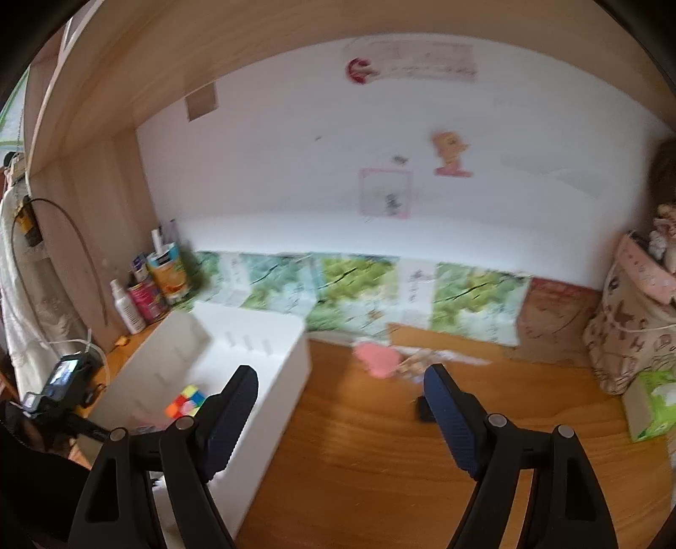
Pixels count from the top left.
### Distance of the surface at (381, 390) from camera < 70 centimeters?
Yes.

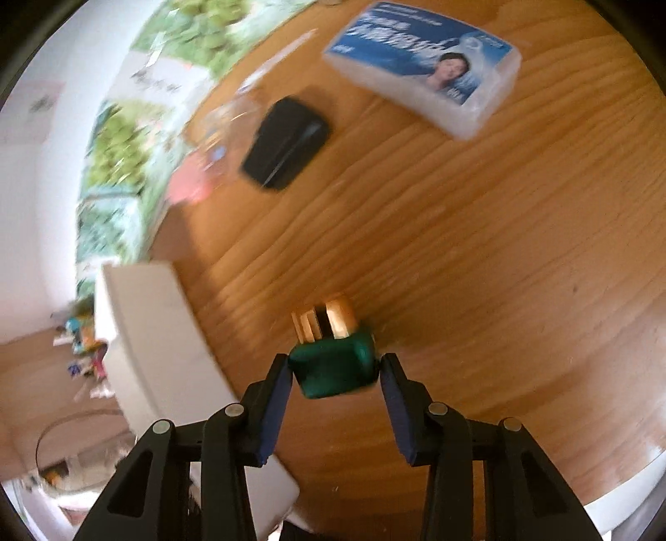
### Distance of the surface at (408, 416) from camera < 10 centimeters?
Yes.

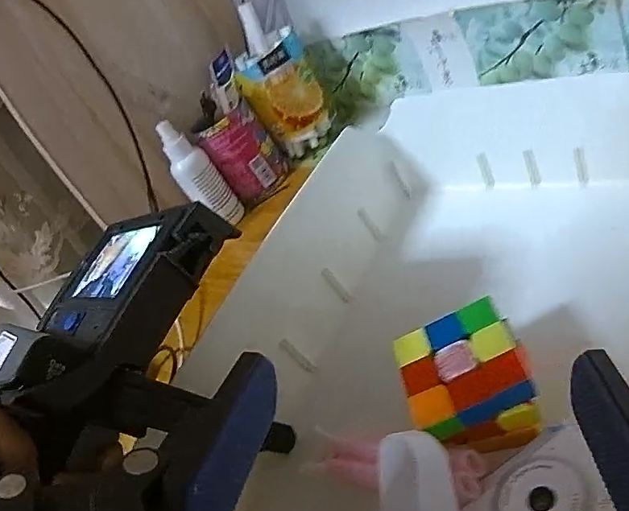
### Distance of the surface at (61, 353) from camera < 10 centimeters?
No.

